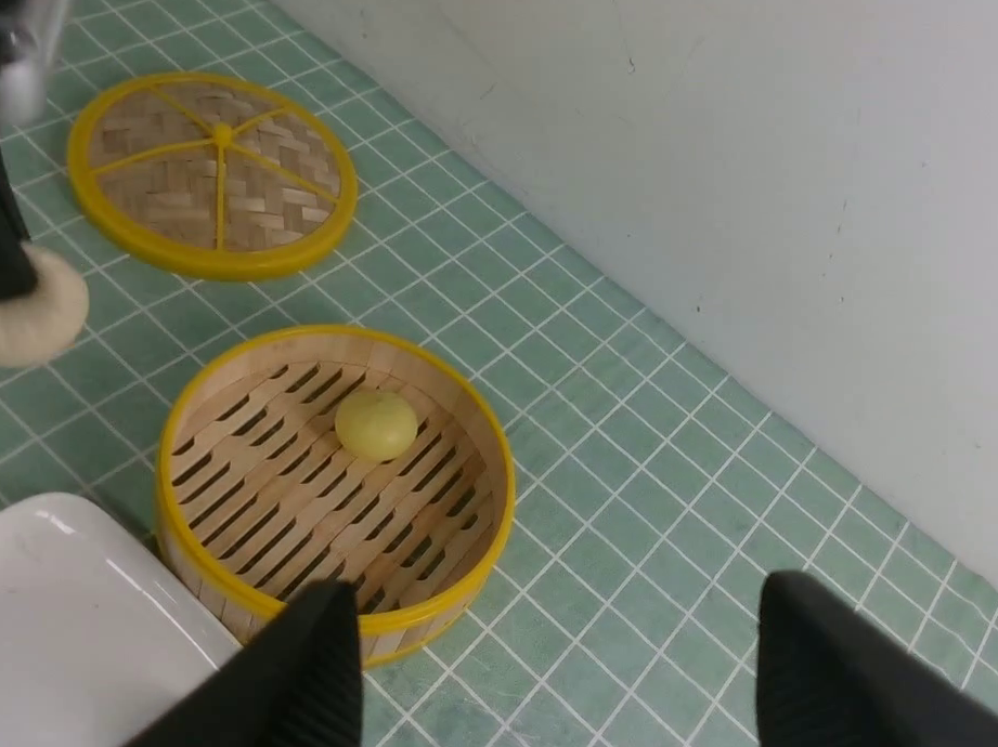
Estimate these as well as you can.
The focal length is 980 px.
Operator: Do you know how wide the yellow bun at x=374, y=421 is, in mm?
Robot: 54 millimetres
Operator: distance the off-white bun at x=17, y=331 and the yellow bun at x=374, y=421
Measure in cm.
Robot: 27 centimetres
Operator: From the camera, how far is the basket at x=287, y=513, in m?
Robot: 0.63 metres
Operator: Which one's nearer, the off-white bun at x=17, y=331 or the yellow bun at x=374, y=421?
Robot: The off-white bun
